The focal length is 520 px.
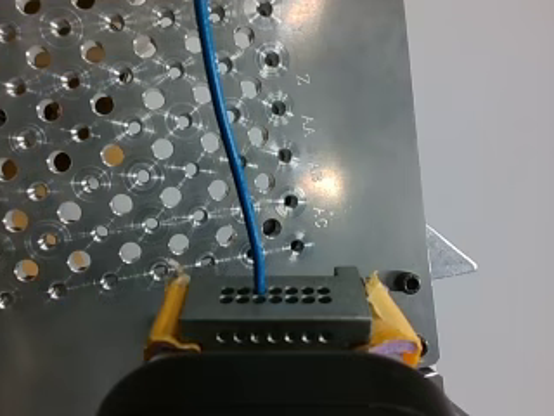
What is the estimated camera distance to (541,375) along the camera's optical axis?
30.3 centimetres

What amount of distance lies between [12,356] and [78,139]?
91mm

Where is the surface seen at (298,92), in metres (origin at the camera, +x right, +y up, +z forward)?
(0.009, 0.049, 0.224)

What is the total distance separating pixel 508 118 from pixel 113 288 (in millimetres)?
217

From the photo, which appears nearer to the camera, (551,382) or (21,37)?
(21,37)

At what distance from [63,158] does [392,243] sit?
146 mm

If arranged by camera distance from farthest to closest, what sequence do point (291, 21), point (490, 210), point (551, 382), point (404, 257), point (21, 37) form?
point (551, 382) → point (490, 210) → point (404, 257) → point (291, 21) → point (21, 37)

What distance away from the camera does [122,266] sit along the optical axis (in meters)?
0.213

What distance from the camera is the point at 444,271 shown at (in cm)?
26.4

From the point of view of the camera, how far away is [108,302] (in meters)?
0.213

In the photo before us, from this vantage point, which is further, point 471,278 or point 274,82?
point 471,278

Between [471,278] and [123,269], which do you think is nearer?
[123,269]

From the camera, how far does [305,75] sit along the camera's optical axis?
224mm

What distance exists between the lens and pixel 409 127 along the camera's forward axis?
23.7 cm

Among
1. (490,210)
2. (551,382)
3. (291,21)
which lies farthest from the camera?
(551,382)

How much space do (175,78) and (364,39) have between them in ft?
0.273

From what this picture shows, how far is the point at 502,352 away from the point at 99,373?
21.6 cm

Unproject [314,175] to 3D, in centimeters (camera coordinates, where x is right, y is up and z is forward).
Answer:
(1.6, 1.4, 22.9)

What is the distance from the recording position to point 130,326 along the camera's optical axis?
0.216 metres

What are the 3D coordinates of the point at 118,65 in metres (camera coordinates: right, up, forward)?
(-0.063, 0.056, 0.207)

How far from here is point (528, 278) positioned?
0.963 ft

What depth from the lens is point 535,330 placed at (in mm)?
298

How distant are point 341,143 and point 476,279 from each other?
0.117 m
